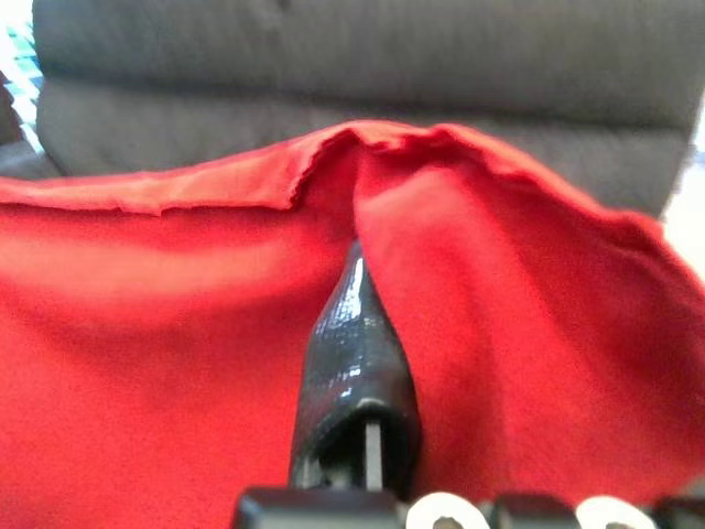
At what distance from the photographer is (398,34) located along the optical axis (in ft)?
2.308

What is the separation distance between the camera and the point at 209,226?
10.9 cm

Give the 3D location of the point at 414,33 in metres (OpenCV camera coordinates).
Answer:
(0.101, -0.348, 0.696)

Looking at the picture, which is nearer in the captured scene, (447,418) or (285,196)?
(447,418)

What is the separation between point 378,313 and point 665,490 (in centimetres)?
5.1

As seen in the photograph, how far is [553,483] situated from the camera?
0.205ft

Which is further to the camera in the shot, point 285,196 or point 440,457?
point 285,196

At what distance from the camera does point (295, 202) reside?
10.2cm

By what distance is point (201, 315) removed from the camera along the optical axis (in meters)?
0.101

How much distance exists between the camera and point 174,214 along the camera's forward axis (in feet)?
0.365

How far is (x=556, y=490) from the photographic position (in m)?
0.063

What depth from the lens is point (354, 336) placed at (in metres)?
0.059

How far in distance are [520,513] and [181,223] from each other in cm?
9.5

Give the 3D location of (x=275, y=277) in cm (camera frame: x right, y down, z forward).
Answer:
(-1.6, 0.5, 9.7)

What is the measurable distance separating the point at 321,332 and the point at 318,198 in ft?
0.145

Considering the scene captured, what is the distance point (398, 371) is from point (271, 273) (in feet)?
0.161
